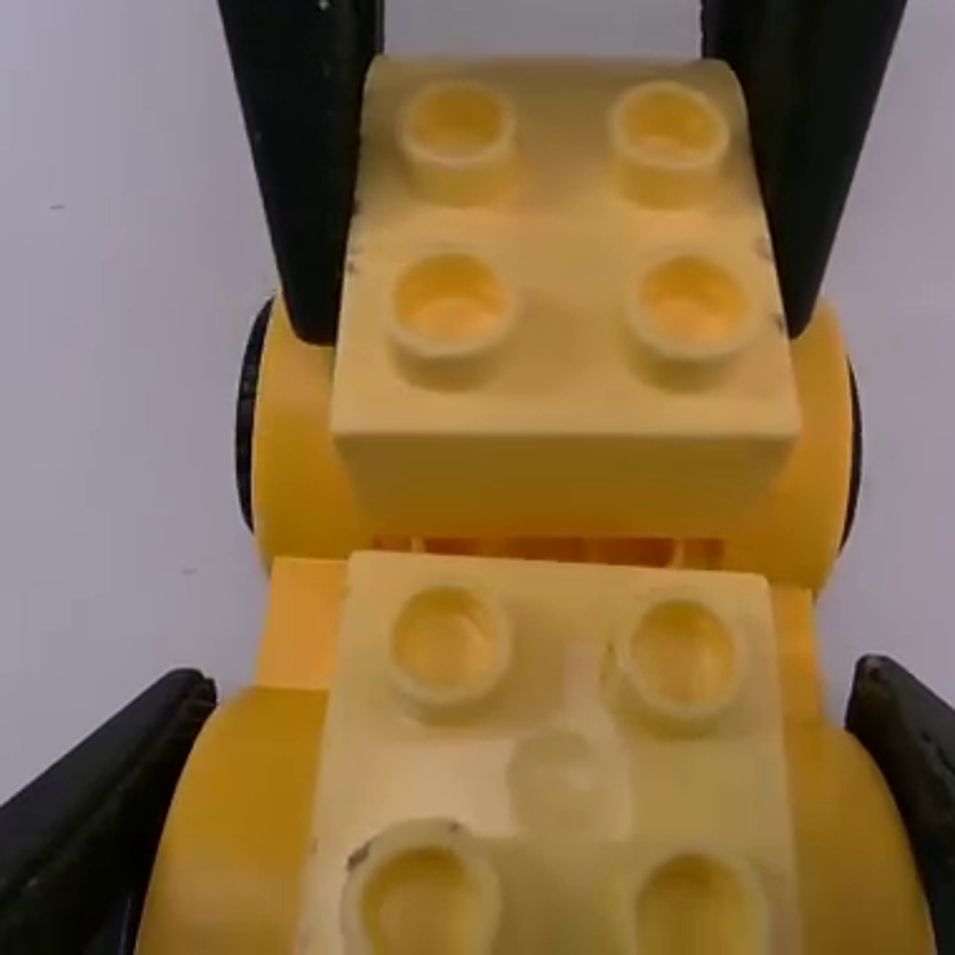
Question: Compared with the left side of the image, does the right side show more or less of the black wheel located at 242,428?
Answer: less

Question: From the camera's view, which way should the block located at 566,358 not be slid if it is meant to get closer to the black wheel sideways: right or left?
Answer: right

